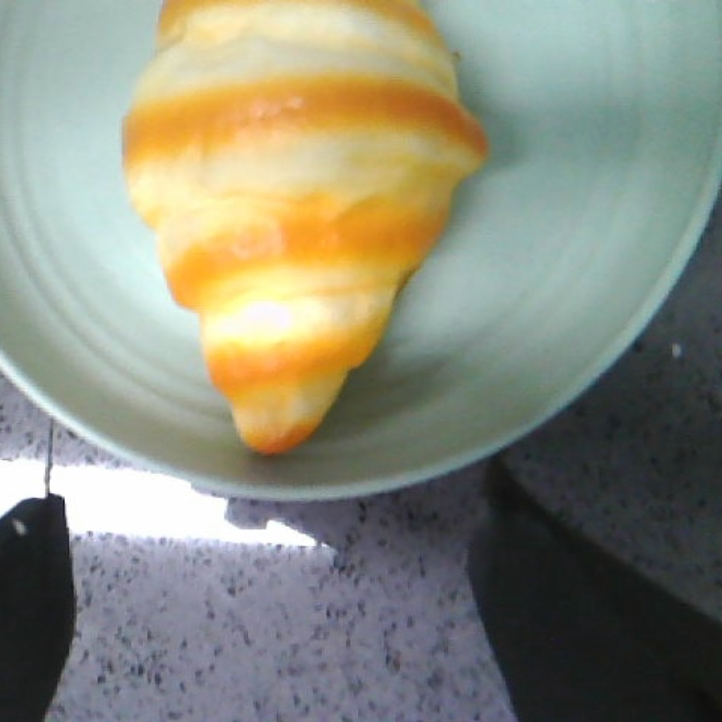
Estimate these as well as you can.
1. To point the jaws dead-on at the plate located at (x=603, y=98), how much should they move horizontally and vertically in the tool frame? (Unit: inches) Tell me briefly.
Shift 3.2 inches right and 2.5 inches up.
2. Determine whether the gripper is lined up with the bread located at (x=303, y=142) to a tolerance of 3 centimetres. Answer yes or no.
No.
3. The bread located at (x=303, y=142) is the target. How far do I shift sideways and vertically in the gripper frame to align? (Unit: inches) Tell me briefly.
Shift 0.3 inches right and 2.2 inches up.
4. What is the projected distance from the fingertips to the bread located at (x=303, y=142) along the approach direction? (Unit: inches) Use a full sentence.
To be level with the bread located at (x=303, y=142), the gripper must still advance 2.1 inches.
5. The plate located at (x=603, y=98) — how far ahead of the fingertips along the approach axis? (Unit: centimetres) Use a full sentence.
In the pointing direction, the distance still to close between the jaws and the plate located at (x=603, y=98) is 9.3 centimetres.
